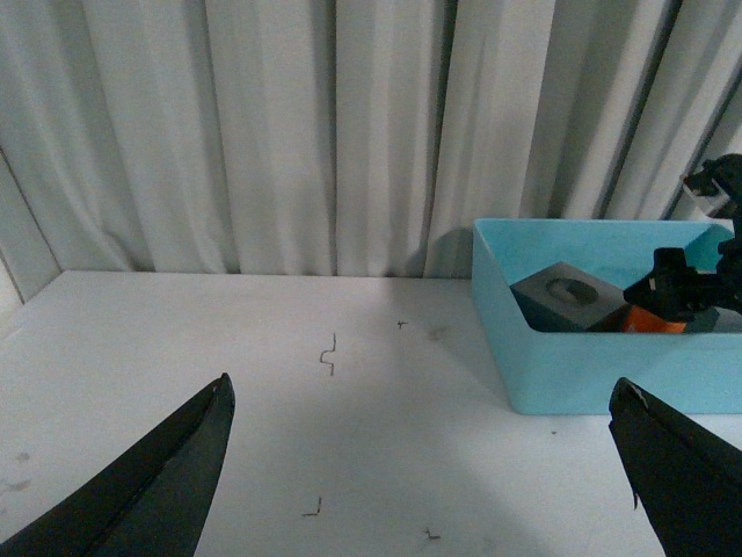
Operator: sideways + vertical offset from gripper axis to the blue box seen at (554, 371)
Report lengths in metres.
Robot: Right by 0.150 metres, then down by 0.194 metres
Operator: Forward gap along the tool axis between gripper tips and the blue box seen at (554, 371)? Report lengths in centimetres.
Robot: 23.0 centimetres
